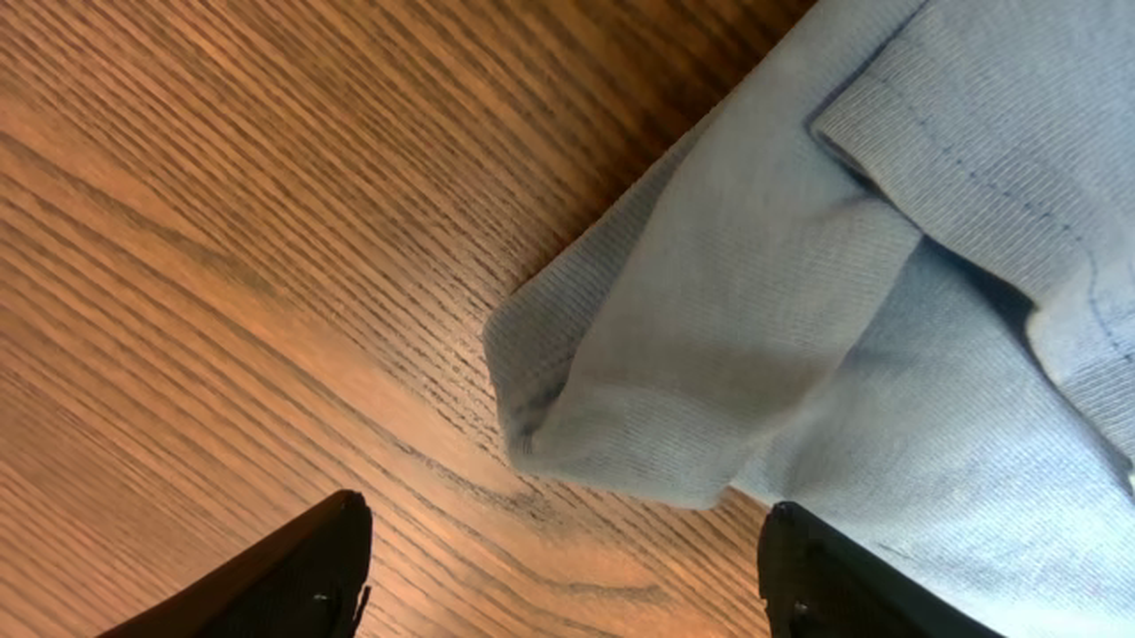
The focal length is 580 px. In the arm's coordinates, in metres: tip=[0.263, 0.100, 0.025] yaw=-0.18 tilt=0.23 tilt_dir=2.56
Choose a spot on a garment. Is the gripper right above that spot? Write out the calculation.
Garment: pixel (825, 334)
Spot straight below the gripper: (581, 470)
Error right in the image ≈ 0.039 m
Error up in the image ≈ 0.030 m
Image right, in the arm's axes = (cos(yaw), sin(yaw)) = (cos(-0.18), sin(-0.18)) = (0.984, -0.179)
Image up, in the arm's axes = (-sin(yaw), cos(yaw)) = (0.179, 0.984)
Move = error right × image right + error up × image up = 0.039 × (0.984, -0.179) + 0.030 × (0.179, 0.984) = (0.044, 0.023) m
Target = tip + move = (0.263, 0.100) + (0.044, 0.023) = (0.307, 0.123) m
Length of the move = √(0.044² + 0.023²) = 0.050 m
Lined up (within 0.02 m)? 0.050 ≥ 0.02, so no
